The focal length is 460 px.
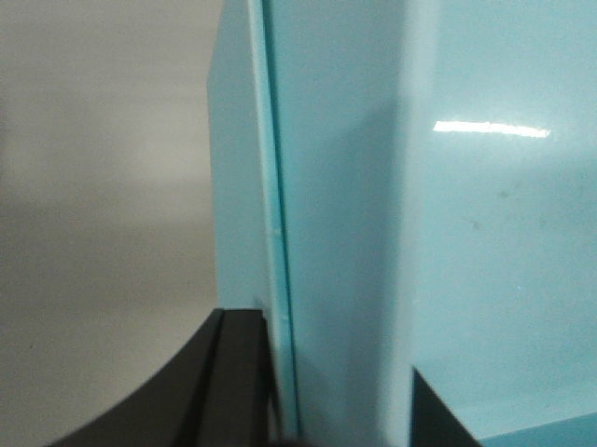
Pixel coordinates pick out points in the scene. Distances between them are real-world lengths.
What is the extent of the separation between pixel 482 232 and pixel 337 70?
107 millimetres

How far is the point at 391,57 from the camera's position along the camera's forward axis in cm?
6.3

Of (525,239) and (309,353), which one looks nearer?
(309,353)

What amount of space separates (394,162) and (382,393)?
3.1 cm

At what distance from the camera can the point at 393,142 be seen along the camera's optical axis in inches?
2.42

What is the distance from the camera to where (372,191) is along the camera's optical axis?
6.6 cm

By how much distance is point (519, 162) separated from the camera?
162 millimetres

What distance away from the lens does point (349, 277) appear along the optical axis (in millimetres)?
75

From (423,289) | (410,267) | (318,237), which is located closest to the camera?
(410,267)

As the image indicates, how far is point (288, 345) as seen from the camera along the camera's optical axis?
0.307ft

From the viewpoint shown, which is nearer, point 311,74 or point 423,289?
point 311,74

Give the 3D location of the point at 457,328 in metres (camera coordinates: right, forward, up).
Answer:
(0.061, 0.165, -0.045)

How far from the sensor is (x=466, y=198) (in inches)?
6.19

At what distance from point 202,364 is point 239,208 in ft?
0.232

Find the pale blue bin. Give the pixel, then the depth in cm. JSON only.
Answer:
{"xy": [485, 234], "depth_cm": 16.0}

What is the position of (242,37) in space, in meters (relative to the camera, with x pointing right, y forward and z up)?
(-0.011, 0.116, 0.042)

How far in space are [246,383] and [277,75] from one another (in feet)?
0.213

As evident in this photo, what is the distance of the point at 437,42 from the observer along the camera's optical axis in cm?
14.5
